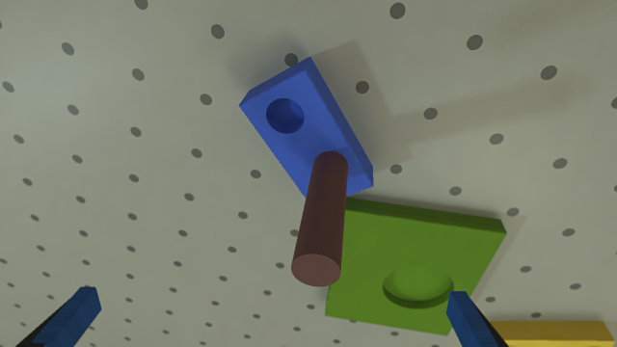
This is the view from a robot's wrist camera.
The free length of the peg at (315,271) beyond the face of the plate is 7 cm.
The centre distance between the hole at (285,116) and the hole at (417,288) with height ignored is 16 cm.
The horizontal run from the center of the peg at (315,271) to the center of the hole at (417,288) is 12 cm.
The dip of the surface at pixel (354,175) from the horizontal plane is 0°.
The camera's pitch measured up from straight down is 36°.
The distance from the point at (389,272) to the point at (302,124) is 12 cm.
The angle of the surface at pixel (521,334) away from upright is 2°.
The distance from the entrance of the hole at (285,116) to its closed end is 1 cm.
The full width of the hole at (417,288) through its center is 5 cm.
